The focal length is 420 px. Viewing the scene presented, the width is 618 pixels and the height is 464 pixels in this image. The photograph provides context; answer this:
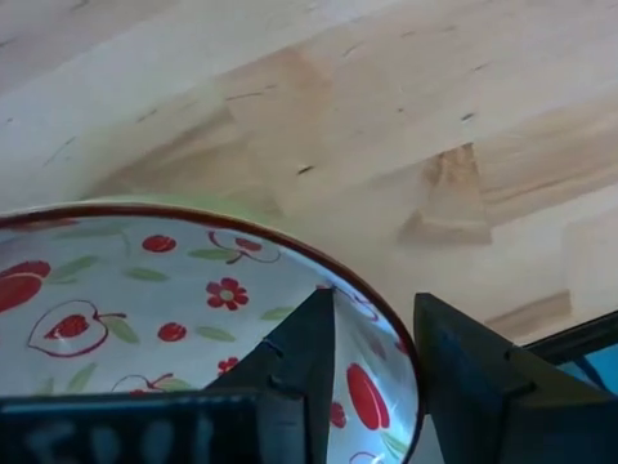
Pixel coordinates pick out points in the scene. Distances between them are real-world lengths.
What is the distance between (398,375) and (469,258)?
2.48 inches

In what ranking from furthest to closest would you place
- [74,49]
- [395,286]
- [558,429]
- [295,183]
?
[395,286]
[295,183]
[74,49]
[558,429]

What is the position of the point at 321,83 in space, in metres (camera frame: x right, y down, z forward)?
(0.003, -0.039, 0.109)

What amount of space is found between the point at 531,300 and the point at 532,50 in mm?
92

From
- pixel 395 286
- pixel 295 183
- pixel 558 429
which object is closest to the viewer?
pixel 558 429

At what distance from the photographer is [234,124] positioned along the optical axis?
11.3 cm

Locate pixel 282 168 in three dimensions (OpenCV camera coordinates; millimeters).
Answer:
(-7, -18, 120)

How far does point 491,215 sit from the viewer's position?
0.134 m

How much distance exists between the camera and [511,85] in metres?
0.113

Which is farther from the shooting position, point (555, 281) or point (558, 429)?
point (555, 281)

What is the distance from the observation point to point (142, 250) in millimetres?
112

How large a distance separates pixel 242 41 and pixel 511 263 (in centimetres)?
11.4

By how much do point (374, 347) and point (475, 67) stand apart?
7.9cm

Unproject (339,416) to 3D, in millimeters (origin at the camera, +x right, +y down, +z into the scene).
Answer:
(9, 53, 118)

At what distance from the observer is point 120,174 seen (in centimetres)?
11.7

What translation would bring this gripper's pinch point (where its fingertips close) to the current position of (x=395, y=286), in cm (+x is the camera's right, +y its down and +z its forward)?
(1.2, -0.1, 3.7)

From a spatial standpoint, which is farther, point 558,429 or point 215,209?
point 215,209

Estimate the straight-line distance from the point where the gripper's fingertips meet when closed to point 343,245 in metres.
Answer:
0.032

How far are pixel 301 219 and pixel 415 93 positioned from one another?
0.049 metres

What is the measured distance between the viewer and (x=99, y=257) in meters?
0.110

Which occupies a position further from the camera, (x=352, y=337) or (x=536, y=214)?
(x=536, y=214)

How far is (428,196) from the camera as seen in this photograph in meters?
0.128

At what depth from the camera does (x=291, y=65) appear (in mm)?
106

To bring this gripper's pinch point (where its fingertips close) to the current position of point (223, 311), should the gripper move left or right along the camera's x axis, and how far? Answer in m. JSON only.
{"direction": "left", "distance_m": 0.045}

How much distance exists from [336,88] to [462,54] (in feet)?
0.114

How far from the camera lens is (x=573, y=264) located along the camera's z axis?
0.147 meters

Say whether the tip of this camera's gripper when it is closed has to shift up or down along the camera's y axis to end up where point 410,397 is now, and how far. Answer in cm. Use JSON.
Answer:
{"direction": "down", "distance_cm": 1.8}
